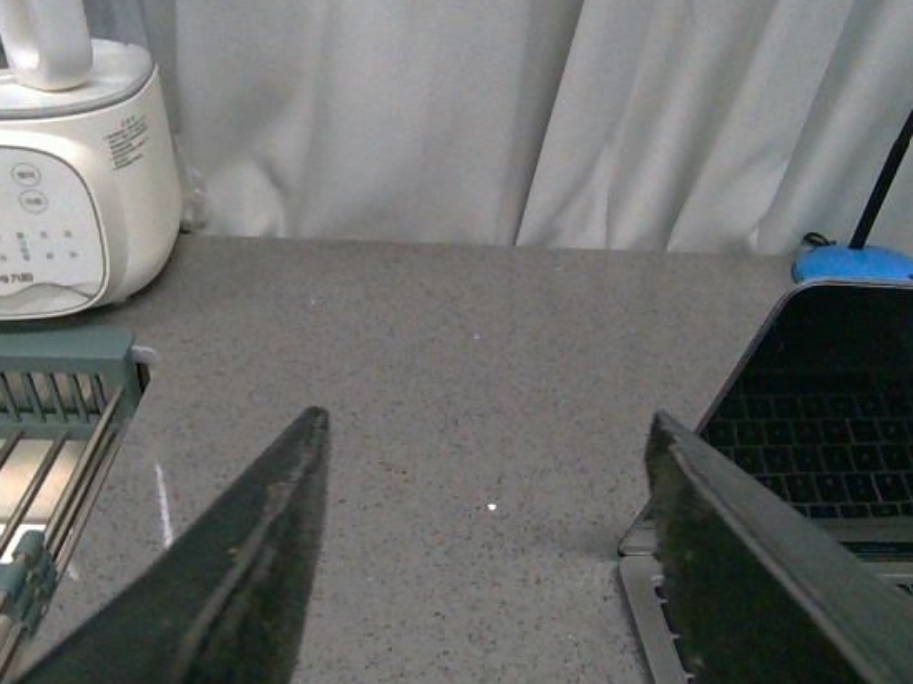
- Packing a shelf left to right in the order shown in the photo, does the white blender go in after or before the laptop?
A. before B. after
- A
- If this photo were printed on thin paper and held up to a light, would the laptop look to the right or left of the white blender when seen from the front?
A. right B. left
- A
